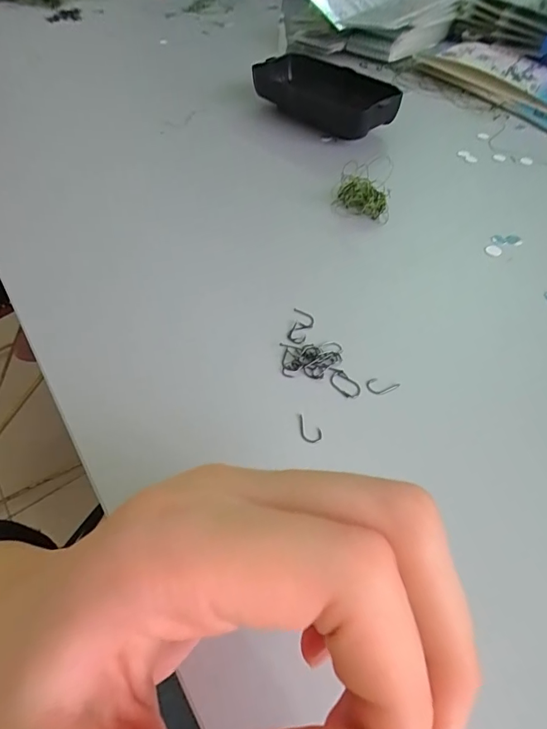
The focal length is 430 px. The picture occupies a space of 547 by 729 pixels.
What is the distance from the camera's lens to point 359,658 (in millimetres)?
65

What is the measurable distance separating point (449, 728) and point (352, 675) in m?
0.018

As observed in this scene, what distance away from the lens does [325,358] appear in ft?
0.604

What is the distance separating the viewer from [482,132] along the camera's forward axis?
305 mm

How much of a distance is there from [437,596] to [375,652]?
0.050ft

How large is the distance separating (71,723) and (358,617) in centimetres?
5.0

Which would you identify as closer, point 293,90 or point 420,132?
point 420,132

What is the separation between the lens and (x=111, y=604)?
0.221 ft

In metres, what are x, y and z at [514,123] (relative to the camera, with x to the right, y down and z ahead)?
(0.174, -0.175, 0.312)

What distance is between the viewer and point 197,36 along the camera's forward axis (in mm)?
437

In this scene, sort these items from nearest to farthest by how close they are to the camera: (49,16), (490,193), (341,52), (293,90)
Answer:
(490,193) < (293,90) < (341,52) < (49,16)

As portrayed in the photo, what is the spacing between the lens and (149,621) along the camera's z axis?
2.69 inches

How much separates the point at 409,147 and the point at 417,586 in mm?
295

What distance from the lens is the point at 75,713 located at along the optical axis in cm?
7.1

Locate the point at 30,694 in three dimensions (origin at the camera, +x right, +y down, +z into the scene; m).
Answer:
(-0.040, 0.054, 0.071)

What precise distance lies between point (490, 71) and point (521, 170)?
0.108 meters

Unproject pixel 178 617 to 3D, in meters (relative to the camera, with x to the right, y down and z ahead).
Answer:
(-0.015, 0.040, 0.067)

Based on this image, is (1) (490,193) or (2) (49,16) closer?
(1) (490,193)

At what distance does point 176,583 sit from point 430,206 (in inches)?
12.05

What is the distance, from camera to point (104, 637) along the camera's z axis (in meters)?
0.069

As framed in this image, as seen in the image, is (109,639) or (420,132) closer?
(109,639)

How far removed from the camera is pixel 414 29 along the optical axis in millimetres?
367

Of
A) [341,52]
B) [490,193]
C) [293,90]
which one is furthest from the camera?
[341,52]
